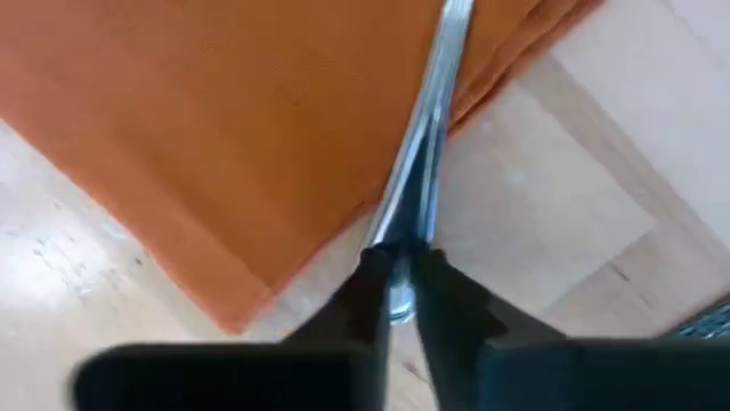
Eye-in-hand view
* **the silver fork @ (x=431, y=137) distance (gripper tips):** 4 cm
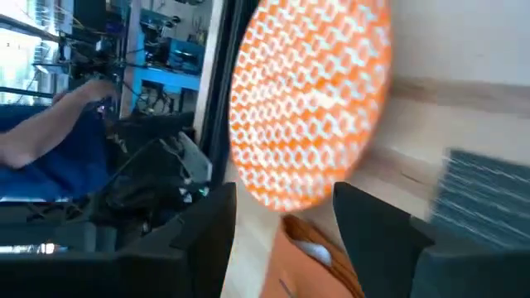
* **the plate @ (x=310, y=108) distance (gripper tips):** 13 cm
